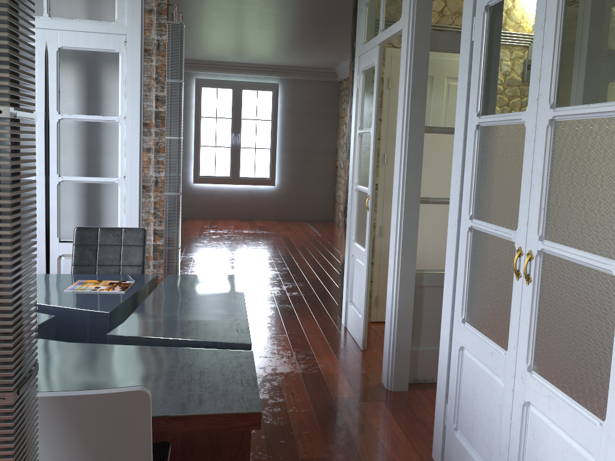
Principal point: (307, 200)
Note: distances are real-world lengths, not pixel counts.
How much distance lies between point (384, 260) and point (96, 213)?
2.34 meters

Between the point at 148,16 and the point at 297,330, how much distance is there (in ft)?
8.51

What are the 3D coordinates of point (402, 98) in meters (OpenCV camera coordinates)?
(0.55, -0.60, 3.11)

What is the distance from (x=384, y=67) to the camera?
4.32 m

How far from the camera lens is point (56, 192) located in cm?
371

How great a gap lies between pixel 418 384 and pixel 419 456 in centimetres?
81

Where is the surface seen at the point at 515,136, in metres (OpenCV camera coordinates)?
(0.76, -0.24, 1.95)

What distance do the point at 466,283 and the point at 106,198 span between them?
2911 millimetres

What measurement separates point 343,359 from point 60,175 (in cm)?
251

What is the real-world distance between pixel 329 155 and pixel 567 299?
9113mm

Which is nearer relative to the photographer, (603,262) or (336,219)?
(603,262)

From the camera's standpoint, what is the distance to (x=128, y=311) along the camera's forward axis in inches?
107

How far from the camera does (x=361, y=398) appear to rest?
3.13 m

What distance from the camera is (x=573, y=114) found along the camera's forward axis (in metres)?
1.61

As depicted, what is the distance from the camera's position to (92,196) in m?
4.09

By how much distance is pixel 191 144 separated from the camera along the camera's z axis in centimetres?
1021

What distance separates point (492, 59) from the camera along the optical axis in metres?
2.13

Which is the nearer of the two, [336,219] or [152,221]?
[152,221]

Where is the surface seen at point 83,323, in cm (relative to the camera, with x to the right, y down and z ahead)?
(-105, 58, 249)

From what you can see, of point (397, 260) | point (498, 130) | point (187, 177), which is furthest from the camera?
point (187, 177)

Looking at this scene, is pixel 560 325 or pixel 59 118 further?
pixel 59 118

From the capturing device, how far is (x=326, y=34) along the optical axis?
23.7 ft

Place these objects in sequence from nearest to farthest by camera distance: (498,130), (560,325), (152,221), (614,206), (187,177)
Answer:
(614,206) < (560,325) < (498,130) < (152,221) < (187,177)
